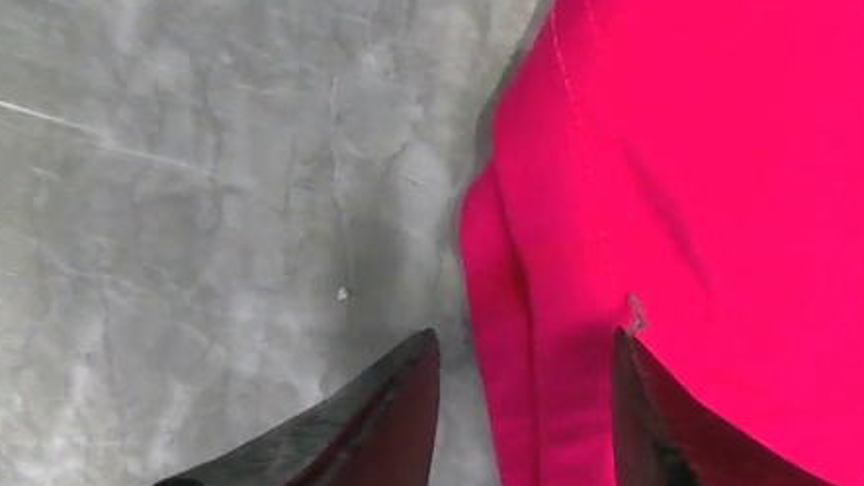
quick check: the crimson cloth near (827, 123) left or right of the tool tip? right
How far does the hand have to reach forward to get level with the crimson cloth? approx. 1.2 in
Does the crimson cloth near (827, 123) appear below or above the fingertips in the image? above
